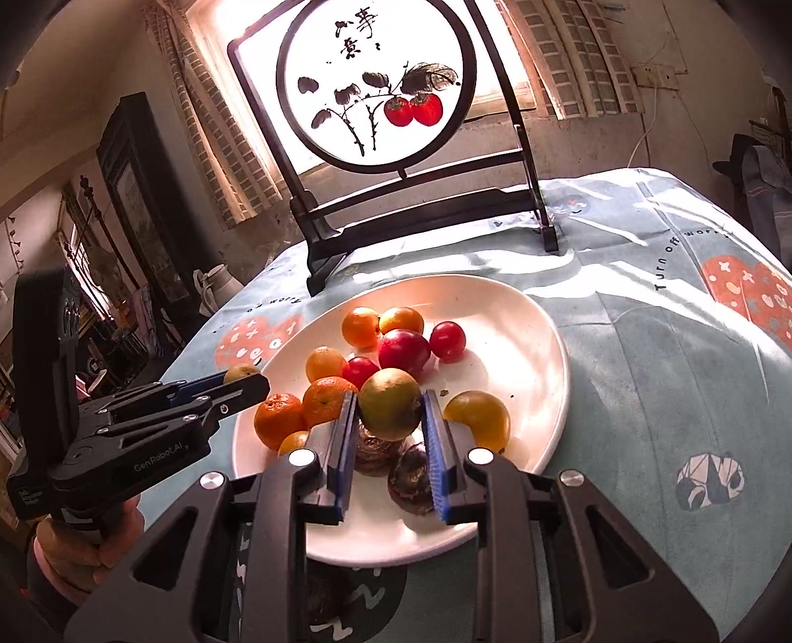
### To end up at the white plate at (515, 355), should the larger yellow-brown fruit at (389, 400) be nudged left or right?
right

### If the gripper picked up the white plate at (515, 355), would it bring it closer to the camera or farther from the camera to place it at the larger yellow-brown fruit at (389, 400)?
closer

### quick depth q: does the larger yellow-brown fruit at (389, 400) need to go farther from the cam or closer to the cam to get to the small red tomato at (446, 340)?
farther

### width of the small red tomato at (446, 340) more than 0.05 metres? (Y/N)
N

